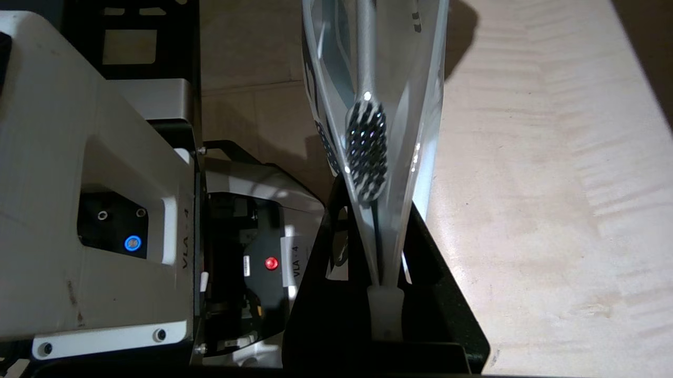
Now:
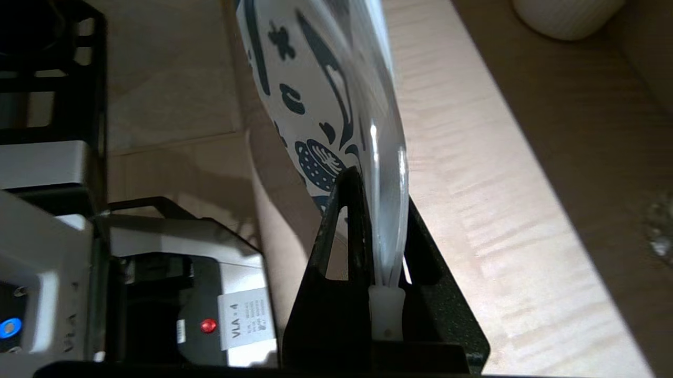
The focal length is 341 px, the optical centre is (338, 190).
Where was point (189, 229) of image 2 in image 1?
[254, 173]
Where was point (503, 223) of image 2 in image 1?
[624, 186]
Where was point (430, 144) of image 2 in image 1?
[552, 99]
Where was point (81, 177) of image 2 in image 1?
[185, 113]
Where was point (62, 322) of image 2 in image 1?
[180, 242]
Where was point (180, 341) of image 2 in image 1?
[246, 274]
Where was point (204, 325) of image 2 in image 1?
[268, 263]
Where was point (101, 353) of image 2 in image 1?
[205, 273]
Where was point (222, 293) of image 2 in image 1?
[284, 235]
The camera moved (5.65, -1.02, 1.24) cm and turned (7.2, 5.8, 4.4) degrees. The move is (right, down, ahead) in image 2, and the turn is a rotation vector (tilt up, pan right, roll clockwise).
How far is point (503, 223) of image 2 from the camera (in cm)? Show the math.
Same point in image 1: (624, 186)
Lens distortion: small
Without the rotation = (624, 186) rotated by (-7.2, -5.8, -4.4) degrees = (571, 209)
Parallax in x = 571 − 503 = 68 px
Pixels from centre = 571 − 338 = 233 px
Depth = (focal length × move right − pixels from centre × move ahead) ÷ parallax = (341 × 5.65 − 233 × 1.24) ÷ 68 = (1926.65 − 288.92) ÷ 68 = 1637.73 ÷ 68 = 24.1 cm
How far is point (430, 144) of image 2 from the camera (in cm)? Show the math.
Same point in image 1: (552, 99)
Lens distortion: small
Without the rotation = (552, 99) rotated by (-7.2, -5.8, -4.4) degrees = (496, 134)
Parallax in x = 496 − 430 = 66 px
Pixels from centre = 496 − 338 = 158 px
Depth = (focal length × move right − pixels from centre × move ahead) ÷ parallax = (341 × 5.65 − 158 × 1.24) ÷ 66 = (1926.65 − 195.92) ÷ 66 = 1730.73 ÷ 66 = 26.2 cm
